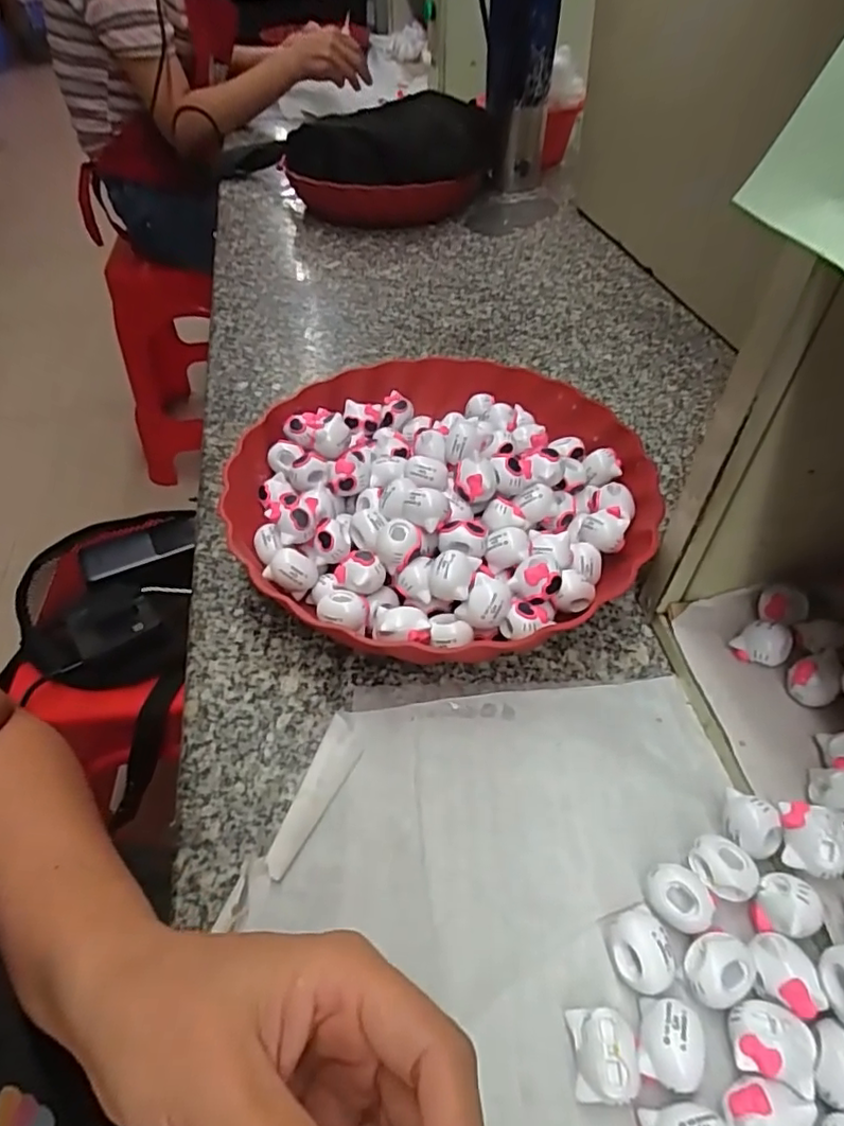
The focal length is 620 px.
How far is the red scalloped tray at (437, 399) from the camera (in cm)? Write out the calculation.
Endpoints: (219, 510), (663, 510)
Actual size ≈ 26.7 cm
Apparent size = 663 - 219 = 444 px
Distance = focal length * actual size / apparent size = 620 * 26.7 / 444 = 37.3 cm
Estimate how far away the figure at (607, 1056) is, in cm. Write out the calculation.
Endpoints: (597, 1007), (611, 1105)
Actual size ≈ 3.3 cm
Apparent size = sqrt((611 - 597)^2 + (1105 - 1007)^2) = 99 px
Distance = focal length * actual size / apparent size = 620 * 3.3 / 99 = 20.7 cm
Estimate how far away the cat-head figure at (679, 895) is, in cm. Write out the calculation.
Endpoints: (653, 868), (708, 930)
Actual size ≈ 3.1 cm
Apparent size = sqrt((708 - 653)^2 + (930 - 868)^2) = 83 px
Distance = focal length * actual size / apparent size = 620 * 3.1 / 83 = 23.2 cm
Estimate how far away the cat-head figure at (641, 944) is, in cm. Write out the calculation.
Endpoints: (627, 909), (656, 996)
Actual size ≈ 3.3 cm
Apparent size = sqrt((656 - 627)^2 + (996 - 909)^2) = 92 px
Distance = focal length * actual size / apparent size = 620 * 3.3 / 92 = 22.2 cm
